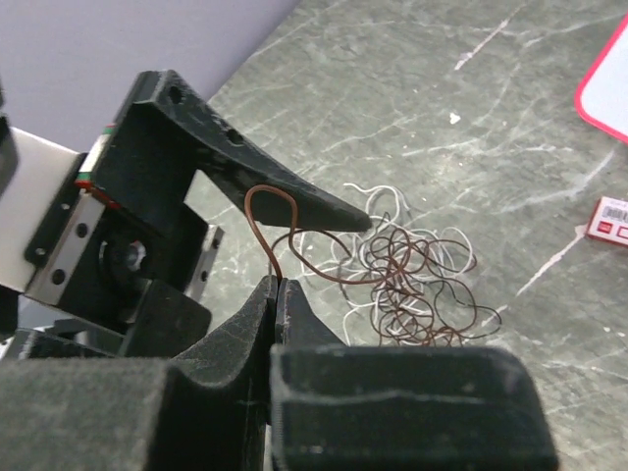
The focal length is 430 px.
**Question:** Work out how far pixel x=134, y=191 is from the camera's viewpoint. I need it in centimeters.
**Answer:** 17.9 centimeters

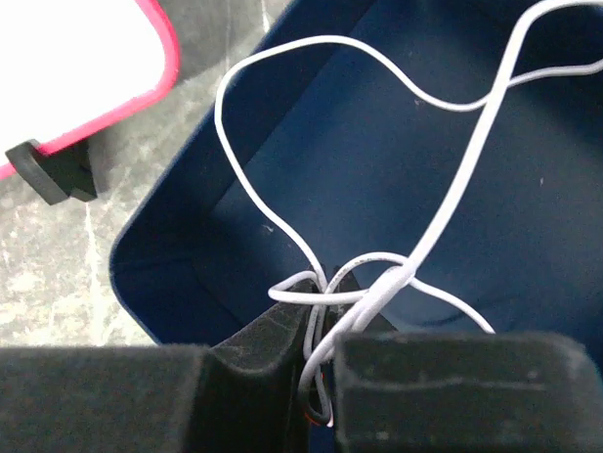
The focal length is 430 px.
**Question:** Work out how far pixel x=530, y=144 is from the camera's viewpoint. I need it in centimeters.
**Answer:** 17.1 centimeters

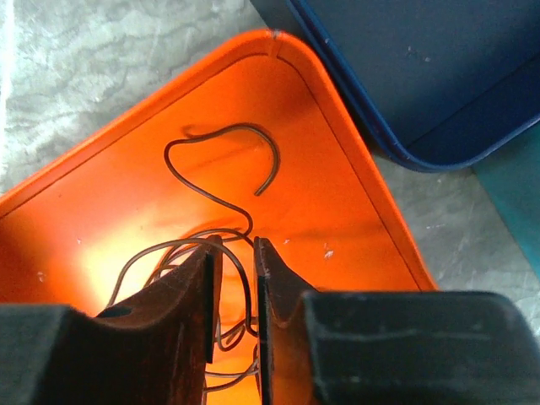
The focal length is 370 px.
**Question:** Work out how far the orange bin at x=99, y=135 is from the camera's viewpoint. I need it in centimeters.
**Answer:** 11.2 centimeters

